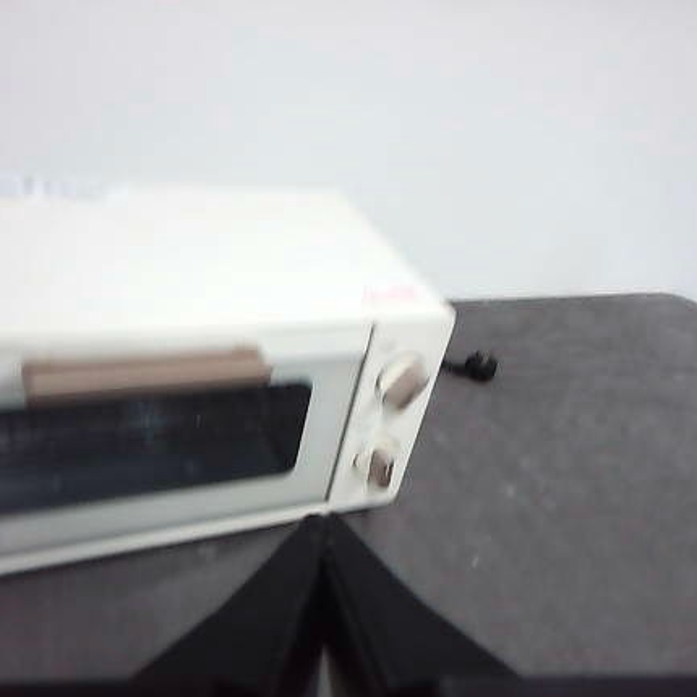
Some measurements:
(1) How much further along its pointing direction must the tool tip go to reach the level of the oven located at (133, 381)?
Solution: 27.2 centimeters
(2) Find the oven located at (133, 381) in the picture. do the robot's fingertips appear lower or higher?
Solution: lower
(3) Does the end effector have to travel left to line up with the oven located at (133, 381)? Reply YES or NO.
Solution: YES
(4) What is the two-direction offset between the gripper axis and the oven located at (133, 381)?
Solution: left 10.4 centimeters, then down 6.5 centimeters
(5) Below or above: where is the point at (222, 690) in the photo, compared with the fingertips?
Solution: below
